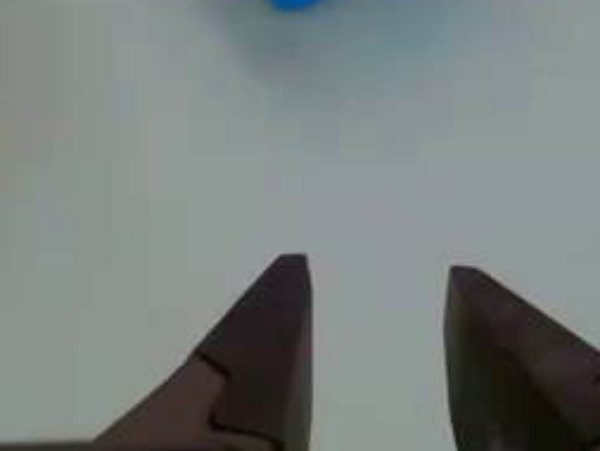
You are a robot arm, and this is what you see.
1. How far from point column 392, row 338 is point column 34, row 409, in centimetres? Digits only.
10.7
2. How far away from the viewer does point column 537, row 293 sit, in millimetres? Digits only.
241
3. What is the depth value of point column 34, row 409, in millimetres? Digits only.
228
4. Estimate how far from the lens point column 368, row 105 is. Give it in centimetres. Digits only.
26.5
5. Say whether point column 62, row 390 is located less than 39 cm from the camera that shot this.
Yes
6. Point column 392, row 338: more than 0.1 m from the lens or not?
Yes
